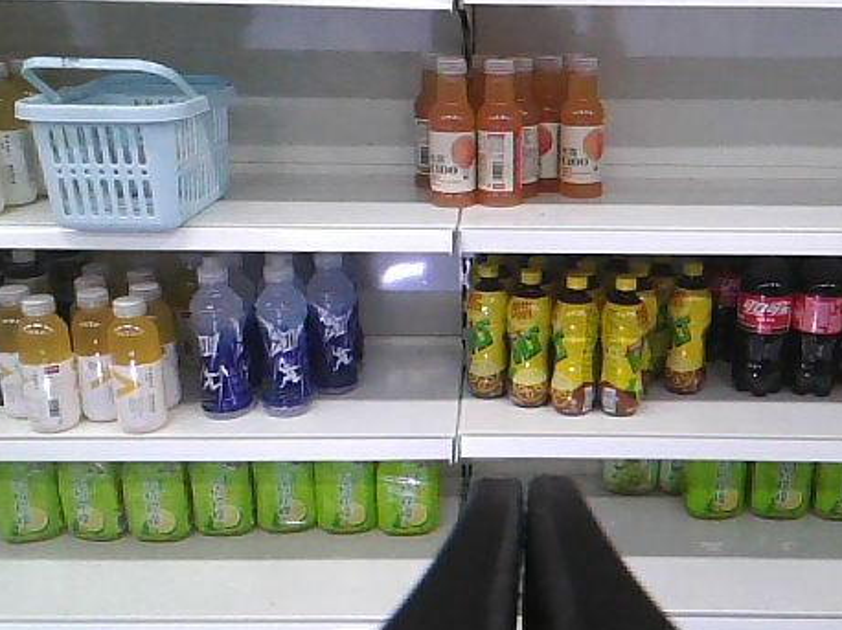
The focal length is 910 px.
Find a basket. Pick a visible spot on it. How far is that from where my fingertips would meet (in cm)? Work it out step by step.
Where the fingertips would meet: pixel (523, 544), depth ≈ 12.0 cm
Basket: pixel (133, 142), depth ≈ 106.6 cm
Ahead = object depth − fingertip depth = 106.6 − 12.0 = 94.6 cm
Right of the fingertips ≈ -45.3 cm
Down from the fingertips ≈ -23.5 cm
Total distance = √(ahead² + right² + down²) = √(94.6² + (-45.3)² + (-23.5)²) = 107.5 cm
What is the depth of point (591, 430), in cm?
111.1
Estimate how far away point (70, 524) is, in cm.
144.9
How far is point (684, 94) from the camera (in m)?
1.447
